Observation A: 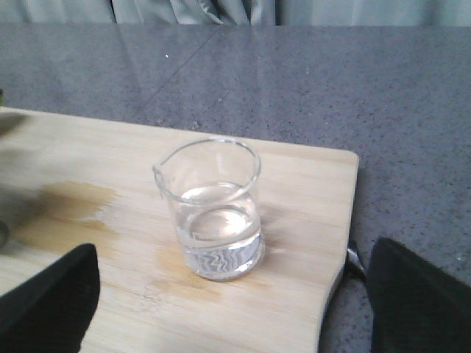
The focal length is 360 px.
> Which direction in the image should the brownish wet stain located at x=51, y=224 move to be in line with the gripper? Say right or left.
Right
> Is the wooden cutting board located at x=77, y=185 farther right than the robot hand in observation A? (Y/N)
N
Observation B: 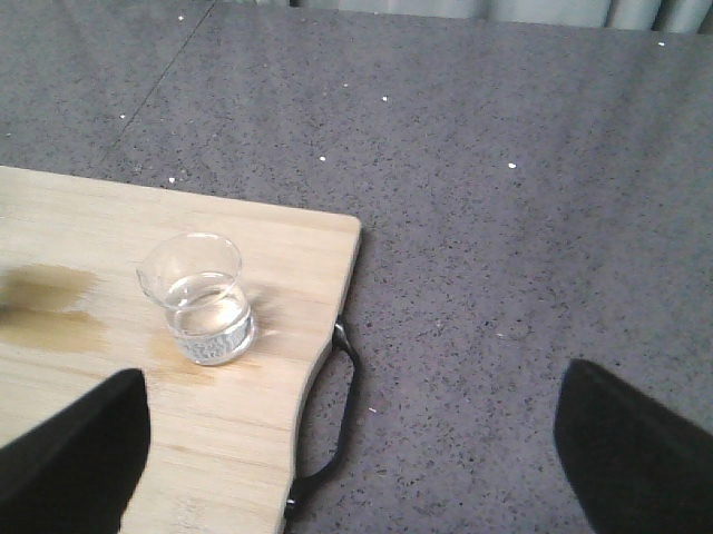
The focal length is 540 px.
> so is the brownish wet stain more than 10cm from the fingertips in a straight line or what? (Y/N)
Y
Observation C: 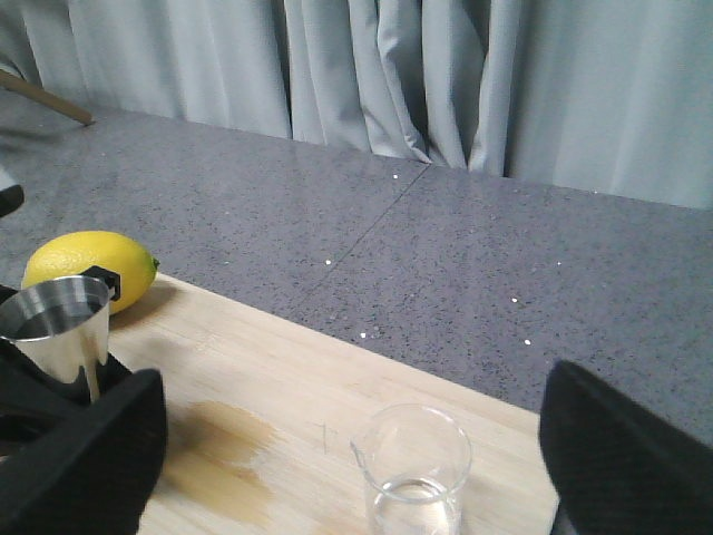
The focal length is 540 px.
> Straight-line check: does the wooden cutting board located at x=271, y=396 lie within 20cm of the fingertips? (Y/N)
N
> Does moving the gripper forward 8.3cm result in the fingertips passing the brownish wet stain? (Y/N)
N
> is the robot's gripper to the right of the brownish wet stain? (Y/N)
Y
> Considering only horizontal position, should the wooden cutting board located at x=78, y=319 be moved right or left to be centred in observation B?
Right
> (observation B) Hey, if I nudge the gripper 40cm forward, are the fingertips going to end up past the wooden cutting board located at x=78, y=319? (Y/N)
Y
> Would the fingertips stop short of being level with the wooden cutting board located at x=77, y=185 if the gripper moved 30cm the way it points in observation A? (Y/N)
N
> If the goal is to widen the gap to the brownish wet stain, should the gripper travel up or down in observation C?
Up
